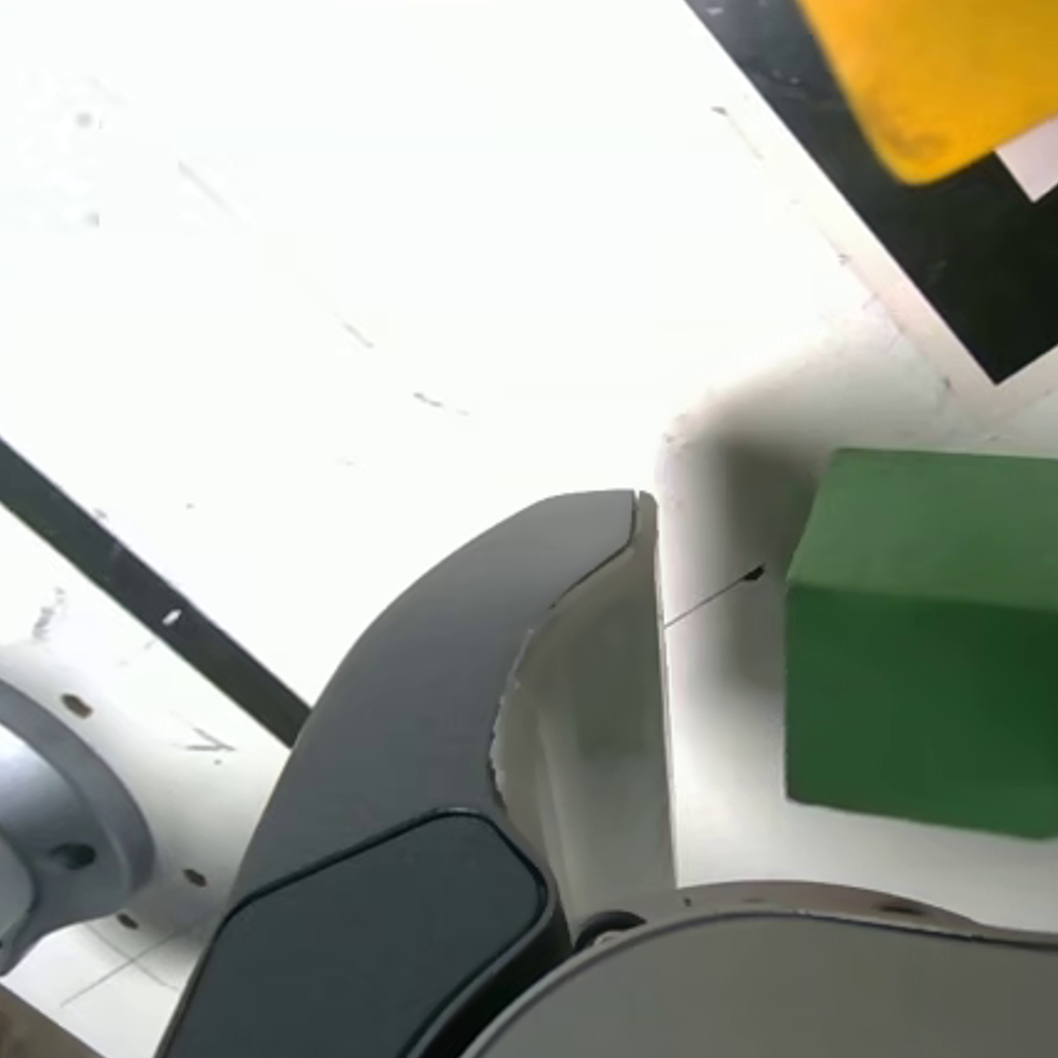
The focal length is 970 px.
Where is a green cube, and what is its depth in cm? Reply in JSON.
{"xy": [945, 638], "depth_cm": 11.9}
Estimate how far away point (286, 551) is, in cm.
20.6
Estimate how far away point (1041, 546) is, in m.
0.124
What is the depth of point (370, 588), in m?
0.204
